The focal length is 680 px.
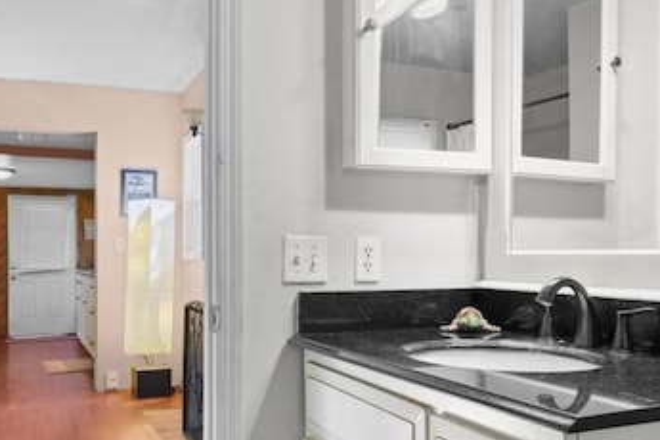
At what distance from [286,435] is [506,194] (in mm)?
865

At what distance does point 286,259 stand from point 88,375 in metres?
5.08

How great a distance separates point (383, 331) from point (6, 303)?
8875 mm

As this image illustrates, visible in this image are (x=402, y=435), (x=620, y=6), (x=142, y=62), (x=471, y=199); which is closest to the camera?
(x=402, y=435)

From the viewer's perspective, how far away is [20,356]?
7.41m

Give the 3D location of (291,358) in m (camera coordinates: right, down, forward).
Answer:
(-0.10, 0.35, 1.68)

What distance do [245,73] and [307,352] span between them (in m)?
0.69

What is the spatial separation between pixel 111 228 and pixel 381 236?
4134mm

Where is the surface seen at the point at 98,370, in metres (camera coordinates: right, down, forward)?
(-1.86, 1.21, 5.39)

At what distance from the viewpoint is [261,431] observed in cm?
165

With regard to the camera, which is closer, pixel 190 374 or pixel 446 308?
pixel 446 308

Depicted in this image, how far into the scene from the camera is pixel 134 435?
162 inches

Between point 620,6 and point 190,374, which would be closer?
point 620,6

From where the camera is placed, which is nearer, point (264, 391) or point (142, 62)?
point (264, 391)

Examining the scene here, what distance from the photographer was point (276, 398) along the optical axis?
65.6 inches

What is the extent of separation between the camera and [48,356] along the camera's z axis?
739 centimetres

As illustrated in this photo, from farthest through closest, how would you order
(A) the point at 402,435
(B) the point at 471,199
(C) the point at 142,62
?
1. (C) the point at 142,62
2. (B) the point at 471,199
3. (A) the point at 402,435

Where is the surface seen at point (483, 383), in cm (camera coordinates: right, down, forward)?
(23, 25, 103)

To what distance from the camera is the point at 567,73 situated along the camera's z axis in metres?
1.75

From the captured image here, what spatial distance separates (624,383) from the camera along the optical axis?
1034 millimetres

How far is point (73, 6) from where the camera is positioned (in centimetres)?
386

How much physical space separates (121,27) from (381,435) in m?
3.61

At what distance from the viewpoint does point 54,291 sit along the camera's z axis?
958 cm
